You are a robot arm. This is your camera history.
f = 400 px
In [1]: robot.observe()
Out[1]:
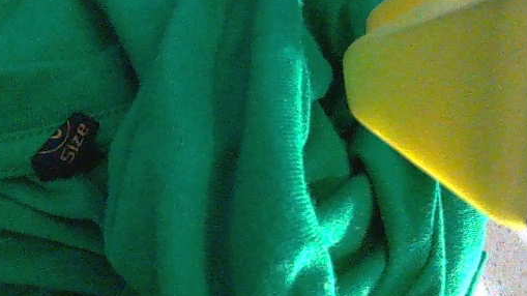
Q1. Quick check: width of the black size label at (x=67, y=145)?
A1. 0.5 inches

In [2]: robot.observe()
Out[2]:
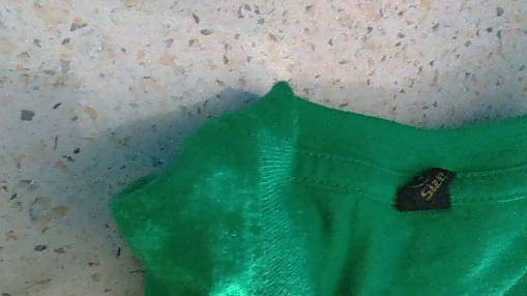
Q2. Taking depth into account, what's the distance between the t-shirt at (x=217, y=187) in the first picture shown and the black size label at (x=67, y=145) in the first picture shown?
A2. 1.9 inches

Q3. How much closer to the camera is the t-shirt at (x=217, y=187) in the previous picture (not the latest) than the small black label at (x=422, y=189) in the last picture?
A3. 2.4 inches

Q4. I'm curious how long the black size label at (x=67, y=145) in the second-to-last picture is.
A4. 0.8 inches

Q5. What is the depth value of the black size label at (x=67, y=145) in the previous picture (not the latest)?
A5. 3.8 inches

